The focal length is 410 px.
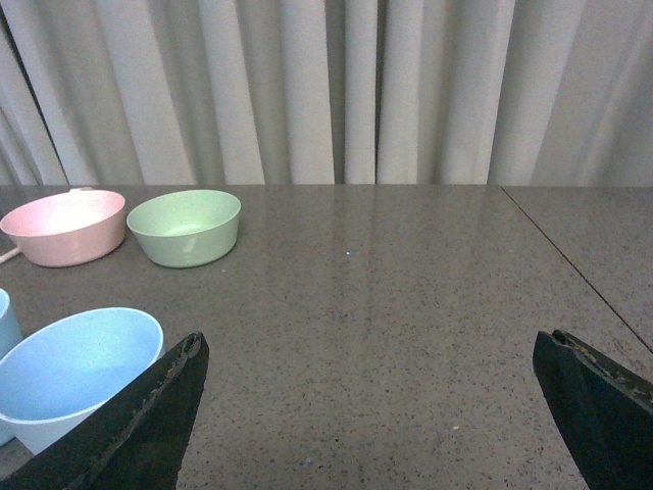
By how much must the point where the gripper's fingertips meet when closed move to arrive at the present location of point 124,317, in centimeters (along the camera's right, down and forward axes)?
(-12.6, 1.7, 13.5)

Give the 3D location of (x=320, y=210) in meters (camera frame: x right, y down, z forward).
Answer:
(-0.009, -0.053, 0.548)

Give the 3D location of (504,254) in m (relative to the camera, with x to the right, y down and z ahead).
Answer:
(0.193, 0.005, 0.441)

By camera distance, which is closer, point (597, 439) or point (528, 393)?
point (597, 439)

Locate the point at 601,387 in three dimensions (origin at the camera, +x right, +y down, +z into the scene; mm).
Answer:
(53, 27, 78)

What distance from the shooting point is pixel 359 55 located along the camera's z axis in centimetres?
54.0

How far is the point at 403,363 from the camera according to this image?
0.30 meters

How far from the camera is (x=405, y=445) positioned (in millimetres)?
245

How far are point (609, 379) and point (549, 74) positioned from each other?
597 millimetres

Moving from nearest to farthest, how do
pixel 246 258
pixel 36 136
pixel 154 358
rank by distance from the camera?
1. pixel 154 358
2. pixel 246 258
3. pixel 36 136

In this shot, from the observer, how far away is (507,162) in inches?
24.68

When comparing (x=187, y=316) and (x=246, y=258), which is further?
(x=246, y=258)

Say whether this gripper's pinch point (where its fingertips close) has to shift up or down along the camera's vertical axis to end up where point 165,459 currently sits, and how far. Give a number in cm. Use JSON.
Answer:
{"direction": "down", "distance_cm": 1.9}

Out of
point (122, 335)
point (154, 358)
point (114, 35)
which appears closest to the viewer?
point (154, 358)

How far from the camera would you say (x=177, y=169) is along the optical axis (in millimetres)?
638

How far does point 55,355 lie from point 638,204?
0.67 m

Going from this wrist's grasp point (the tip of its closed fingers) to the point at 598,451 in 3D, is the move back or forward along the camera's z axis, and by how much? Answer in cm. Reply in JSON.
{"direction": "back", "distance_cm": 2.0}

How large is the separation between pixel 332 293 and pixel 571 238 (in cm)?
29.9

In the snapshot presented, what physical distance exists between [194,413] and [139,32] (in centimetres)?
58.8

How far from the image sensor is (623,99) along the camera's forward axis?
0.59 meters

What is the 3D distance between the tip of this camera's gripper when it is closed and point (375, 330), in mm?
243

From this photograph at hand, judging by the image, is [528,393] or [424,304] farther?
[424,304]

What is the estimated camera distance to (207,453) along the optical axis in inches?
9.60

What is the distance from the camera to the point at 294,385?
0.29 m

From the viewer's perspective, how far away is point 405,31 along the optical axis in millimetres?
520

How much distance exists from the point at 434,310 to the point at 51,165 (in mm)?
637

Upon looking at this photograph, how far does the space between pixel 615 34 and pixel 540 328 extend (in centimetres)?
45.9
